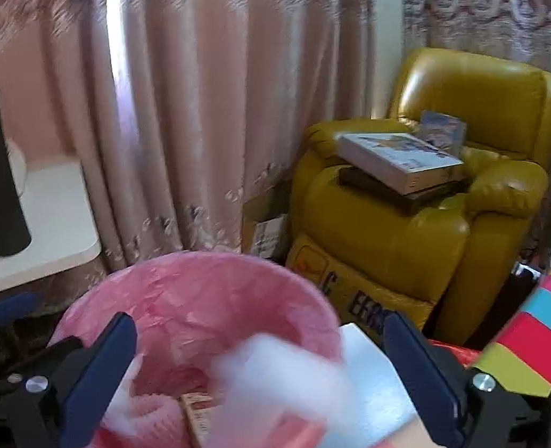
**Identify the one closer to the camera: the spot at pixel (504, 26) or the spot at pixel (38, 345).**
spot at pixel (38, 345)

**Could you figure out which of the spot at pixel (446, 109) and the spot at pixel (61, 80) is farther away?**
spot at pixel (446, 109)

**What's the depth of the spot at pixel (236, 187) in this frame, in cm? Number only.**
117.3

